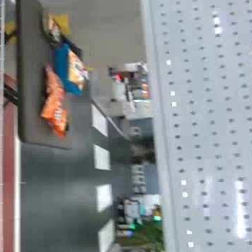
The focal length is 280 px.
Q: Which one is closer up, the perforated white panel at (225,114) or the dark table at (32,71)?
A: the perforated white panel
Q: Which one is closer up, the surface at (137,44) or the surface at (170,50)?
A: the surface at (170,50)
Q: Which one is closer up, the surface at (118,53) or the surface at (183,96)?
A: the surface at (183,96)
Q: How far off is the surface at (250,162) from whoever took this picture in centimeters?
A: approx. 40.0 cm
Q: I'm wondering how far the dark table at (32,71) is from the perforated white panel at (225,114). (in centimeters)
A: approx. 104.8 cm
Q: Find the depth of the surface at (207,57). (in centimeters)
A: approx. 42.6 cm
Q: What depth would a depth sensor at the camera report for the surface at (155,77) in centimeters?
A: approx. 42.8 cm
